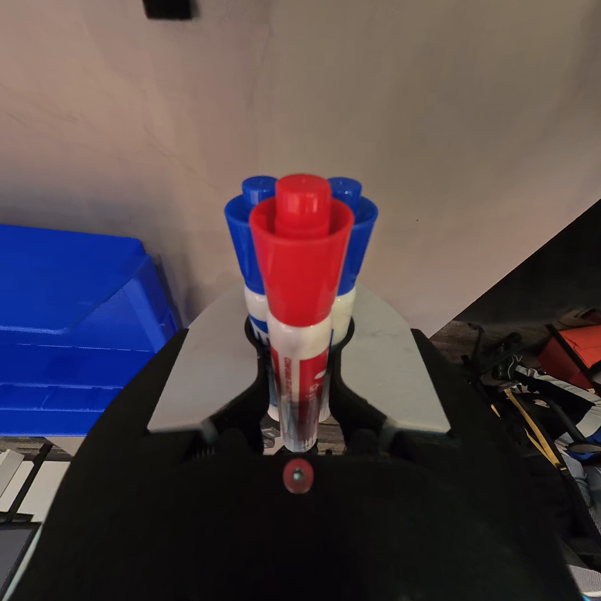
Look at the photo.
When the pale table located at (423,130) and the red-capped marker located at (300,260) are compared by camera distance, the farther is the pale table.
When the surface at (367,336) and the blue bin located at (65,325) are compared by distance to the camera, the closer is the surface at (367,336).
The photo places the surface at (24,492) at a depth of 116.9 cm.
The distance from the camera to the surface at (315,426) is 10.3 cm.
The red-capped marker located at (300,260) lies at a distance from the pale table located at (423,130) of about 17.1 cm.
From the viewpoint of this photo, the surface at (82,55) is 13.0 cm away.
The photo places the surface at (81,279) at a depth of 16.4 cm.
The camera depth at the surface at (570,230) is 25.5 cm.
